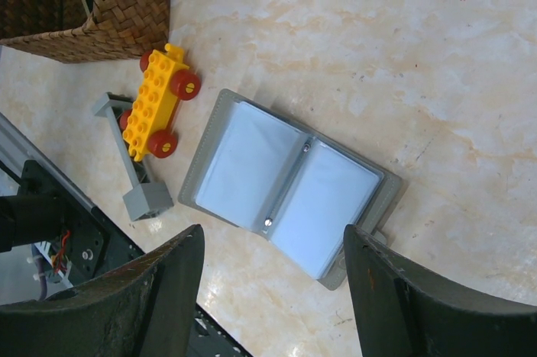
How far forward until the jaws are level with the red wheel at (x=184, y=82)?
[A] 273 mm
[B] 89 mm
[C] 188 mm
[D] 129 mm
[C]

Tell me how much farther the gripper must advance to line up with the brown woven tray at (x=133, y=18).
[A] 342 mm
[B] 241 mm
[B]

Please report the left/right offset of the brown woven tray at (x=133, y=18) from the gripper.
[A] 137 mm right
[B] 137 mm left
[B]

Is the red wheel at (x=184, y=82) positioned to the left or right of the gripper in this frame?
[A] right
[B] left
[B]

